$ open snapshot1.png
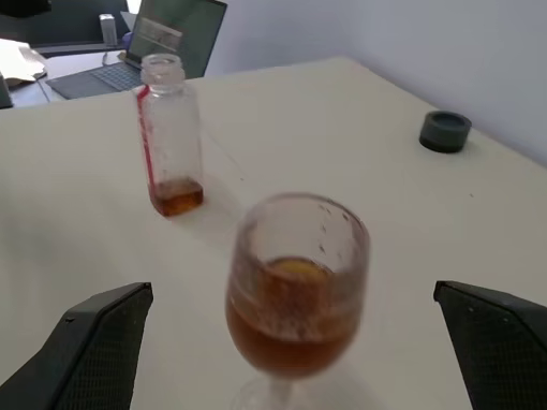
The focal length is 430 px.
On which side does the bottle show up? Left
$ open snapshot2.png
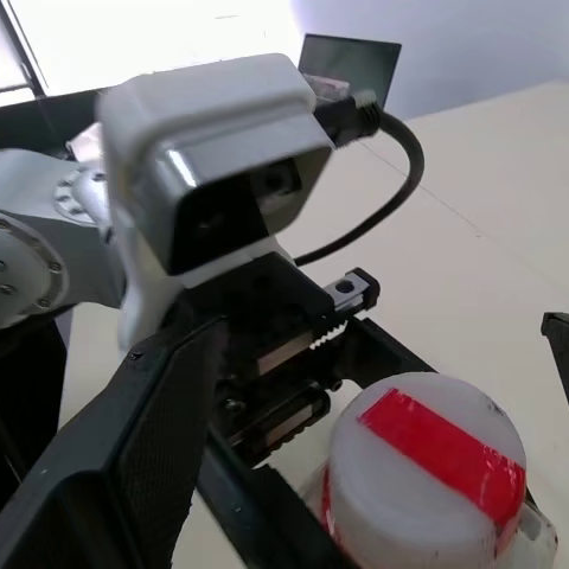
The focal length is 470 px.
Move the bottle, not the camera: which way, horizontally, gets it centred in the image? Left
